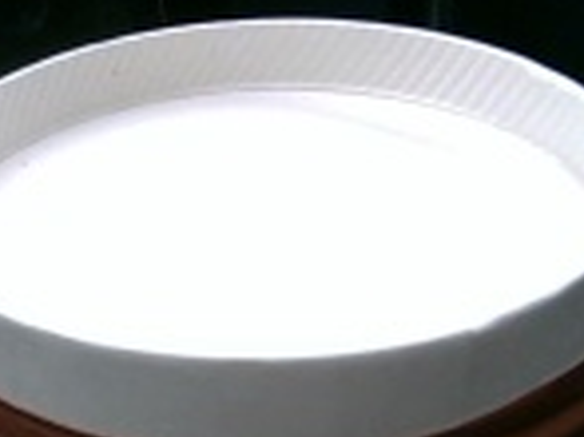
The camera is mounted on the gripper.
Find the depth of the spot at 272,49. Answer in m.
around 0.101 m
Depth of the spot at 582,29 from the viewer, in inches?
around 72.8 in
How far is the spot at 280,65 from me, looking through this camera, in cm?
around 10.1 cm
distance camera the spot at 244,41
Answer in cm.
around 10.1 cm
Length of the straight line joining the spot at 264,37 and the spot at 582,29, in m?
around 1.873 m
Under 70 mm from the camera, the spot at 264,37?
no
